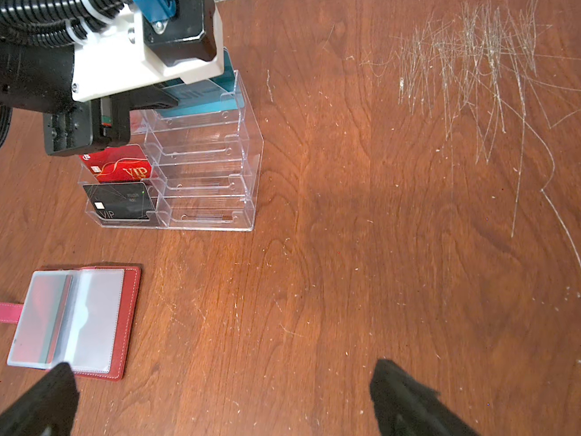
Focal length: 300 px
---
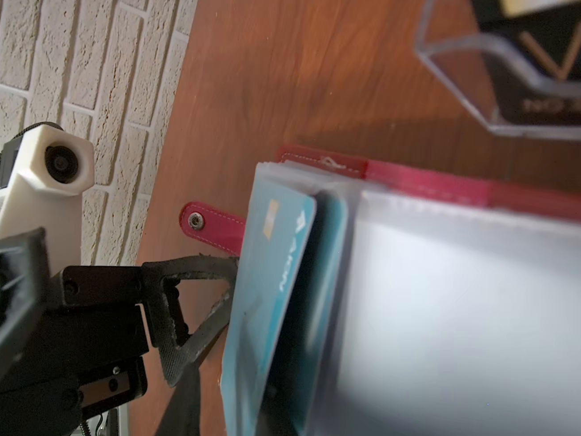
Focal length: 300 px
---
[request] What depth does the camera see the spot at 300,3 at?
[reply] 16.3 cm
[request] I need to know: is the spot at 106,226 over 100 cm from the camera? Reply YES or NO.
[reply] NO
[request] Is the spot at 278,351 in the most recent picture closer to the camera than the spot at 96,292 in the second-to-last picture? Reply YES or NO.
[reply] YES
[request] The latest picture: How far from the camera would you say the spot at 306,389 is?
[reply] 8.0 cm
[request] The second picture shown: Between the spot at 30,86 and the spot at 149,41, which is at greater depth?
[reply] the spot at 149,41
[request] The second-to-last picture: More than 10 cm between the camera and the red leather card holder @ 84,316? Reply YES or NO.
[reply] YES
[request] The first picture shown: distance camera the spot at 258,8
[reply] 43.6 cm
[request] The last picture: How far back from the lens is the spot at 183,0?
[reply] 45.4 cm
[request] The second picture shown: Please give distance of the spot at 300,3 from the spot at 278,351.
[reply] 16.3 cm
